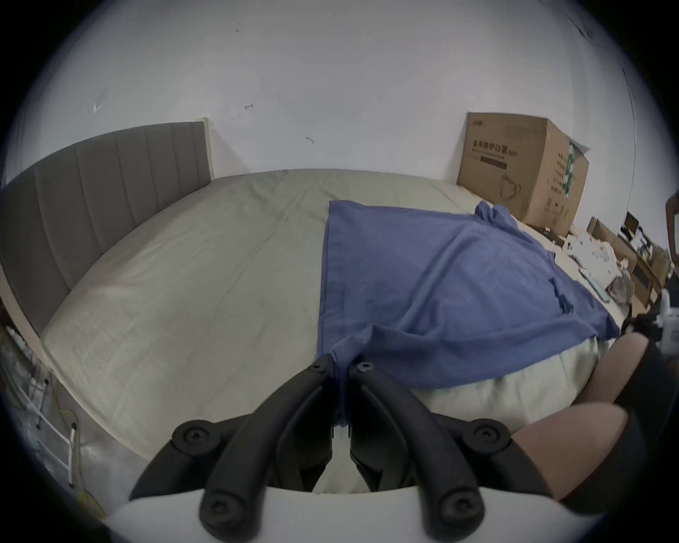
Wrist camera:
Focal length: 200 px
Give me the depth of the surface at (242,390). Use mm.
137 mm

Any idea how far the surface at (195,193) is from the surface at (193,327)? Use mm.
807 mm

I want to know how far the surface at (267,177) is from the camera. Use mm.
820 mm

What's the range from the camera to the surface at (452,333)? Use mm.
180 mm

How far does the camera sit from the surface at (454,180)? Use mm.
1098 mm

Which has the lower depth value, the surface at (340,334) or the surface at (195,193)?
the surface at (340,334)

Depth of the surface at (193,327) from the viewer? Use mm.
182 mm

